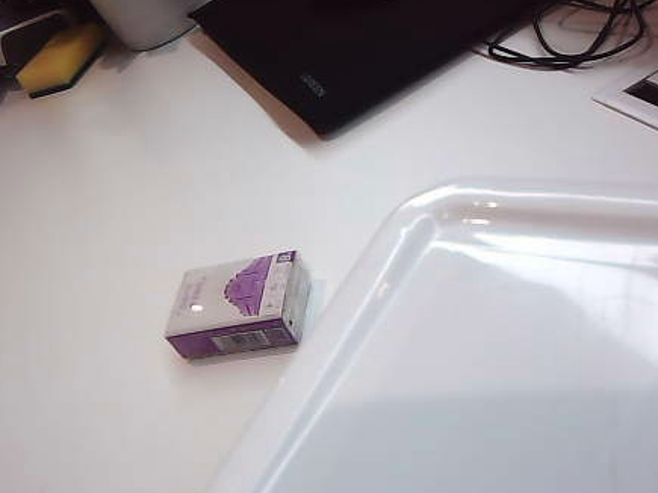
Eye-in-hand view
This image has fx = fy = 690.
The estimate for the length of the white-and-purple box is 8.1 centimetres.
The distance from the camera to the white-and-purple box is 37.9 centimetres.
